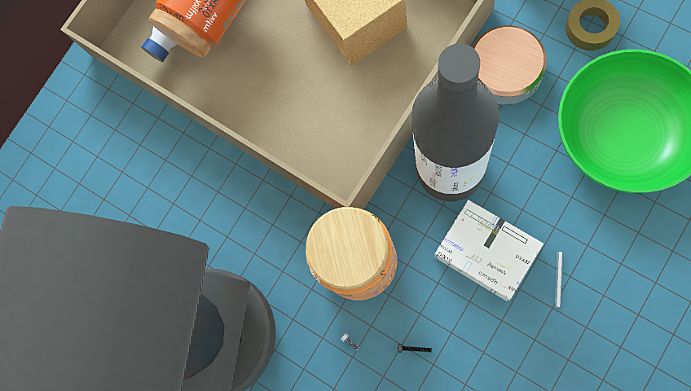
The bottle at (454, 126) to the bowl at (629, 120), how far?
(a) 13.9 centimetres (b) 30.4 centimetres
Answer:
(b) 30.4 centimetres
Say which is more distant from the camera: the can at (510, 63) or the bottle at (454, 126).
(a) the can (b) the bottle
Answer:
(a) the can
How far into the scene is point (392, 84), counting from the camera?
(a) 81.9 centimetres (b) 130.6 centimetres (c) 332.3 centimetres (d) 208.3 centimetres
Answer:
(a) 81.9 centimetres
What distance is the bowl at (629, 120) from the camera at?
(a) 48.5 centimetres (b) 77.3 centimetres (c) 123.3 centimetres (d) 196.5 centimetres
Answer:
(b) 77.3 centimetres
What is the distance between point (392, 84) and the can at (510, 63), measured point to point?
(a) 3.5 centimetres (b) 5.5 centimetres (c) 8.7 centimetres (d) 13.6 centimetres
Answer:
(d) 13.6 centimetres
